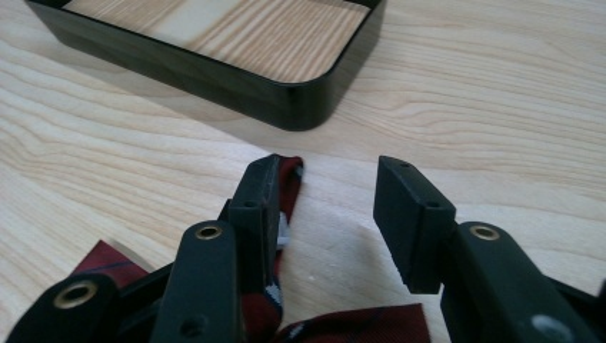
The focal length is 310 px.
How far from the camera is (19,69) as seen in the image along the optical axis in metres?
0.188

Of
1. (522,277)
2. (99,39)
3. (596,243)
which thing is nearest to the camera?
(522,277)

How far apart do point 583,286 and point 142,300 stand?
0.137 metres

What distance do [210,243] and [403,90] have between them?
130 millimetres

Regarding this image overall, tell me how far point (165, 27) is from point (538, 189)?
208mm

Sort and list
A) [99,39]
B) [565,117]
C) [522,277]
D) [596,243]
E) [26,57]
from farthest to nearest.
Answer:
[26,57] → [99,39] → [565,117] → [596,243] → [522,277]

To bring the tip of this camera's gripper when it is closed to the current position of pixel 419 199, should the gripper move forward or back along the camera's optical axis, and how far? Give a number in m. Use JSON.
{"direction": "back", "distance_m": 0.039}

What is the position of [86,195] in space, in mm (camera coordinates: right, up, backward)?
(-97, -11, -138)

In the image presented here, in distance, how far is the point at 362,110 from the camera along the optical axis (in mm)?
153

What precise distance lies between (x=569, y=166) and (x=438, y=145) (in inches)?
2.09

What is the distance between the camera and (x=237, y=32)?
176 millimetres

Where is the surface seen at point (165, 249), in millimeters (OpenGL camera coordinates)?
(-55, -31, -123)

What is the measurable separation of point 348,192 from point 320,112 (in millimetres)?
38

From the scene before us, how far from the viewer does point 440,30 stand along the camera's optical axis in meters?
0.181

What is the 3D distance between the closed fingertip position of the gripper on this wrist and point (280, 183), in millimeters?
27

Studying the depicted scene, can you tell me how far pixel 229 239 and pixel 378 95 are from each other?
11.9 cm

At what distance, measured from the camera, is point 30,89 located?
0.178 m

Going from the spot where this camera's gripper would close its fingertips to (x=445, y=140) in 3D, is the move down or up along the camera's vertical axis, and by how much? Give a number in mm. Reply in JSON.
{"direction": "up", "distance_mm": 20}

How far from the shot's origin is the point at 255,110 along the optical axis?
14.7 cm

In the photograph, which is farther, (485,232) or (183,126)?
(183,126)

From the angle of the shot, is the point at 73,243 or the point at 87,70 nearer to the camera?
the point at 73,243

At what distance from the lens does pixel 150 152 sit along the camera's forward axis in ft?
0.487

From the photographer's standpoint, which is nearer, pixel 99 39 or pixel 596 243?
pixel 596 243

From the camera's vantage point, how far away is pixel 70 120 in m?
0.163

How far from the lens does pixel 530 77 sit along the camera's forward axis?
0.157 meters

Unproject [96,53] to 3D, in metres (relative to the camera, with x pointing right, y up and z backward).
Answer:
(-0.122, 0.070, -0.183)

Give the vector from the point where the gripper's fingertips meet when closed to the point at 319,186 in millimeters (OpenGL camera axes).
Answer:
(-2, 0, -20)
